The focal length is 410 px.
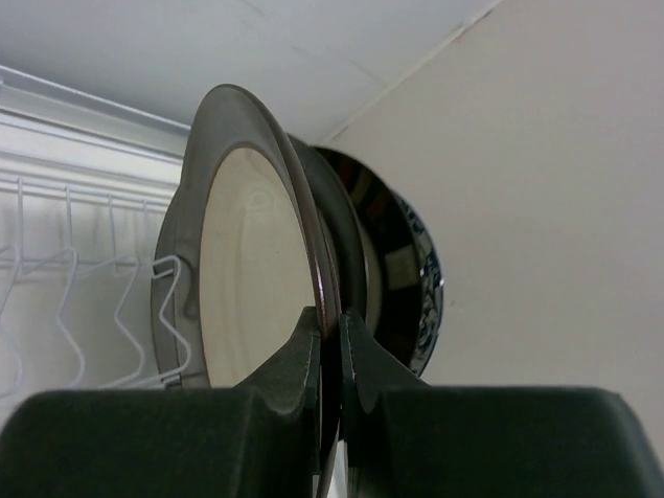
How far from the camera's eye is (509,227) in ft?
1.376

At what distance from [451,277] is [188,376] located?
29.5cm

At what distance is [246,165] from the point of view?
0.647 ft

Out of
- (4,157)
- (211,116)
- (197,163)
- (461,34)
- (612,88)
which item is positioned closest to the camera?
(211,116)

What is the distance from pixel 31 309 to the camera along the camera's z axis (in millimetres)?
292

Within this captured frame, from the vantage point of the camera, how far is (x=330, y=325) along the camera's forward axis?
0.379 feet

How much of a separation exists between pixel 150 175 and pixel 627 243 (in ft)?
1.452

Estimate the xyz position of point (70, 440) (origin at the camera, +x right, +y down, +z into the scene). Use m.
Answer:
(-0.020, 0.015, 0.031)

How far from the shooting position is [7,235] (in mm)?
297

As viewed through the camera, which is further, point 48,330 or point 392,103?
point 392,103

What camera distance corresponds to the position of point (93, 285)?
0.326 m

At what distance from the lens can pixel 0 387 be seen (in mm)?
264

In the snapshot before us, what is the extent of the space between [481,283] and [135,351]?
0.337 metres

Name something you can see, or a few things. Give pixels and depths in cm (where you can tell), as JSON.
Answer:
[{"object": "blue floral plate", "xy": [428, 302], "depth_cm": 26.4}, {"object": "dark-rimmed plate", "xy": [347, 198]}]

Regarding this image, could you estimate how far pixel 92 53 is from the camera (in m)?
0.373

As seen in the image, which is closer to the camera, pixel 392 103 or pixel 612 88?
pixel 612 88

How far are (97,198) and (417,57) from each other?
14.85 inches

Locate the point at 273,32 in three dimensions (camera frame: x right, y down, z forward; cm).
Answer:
(-5.8, -21.2, 40.6)
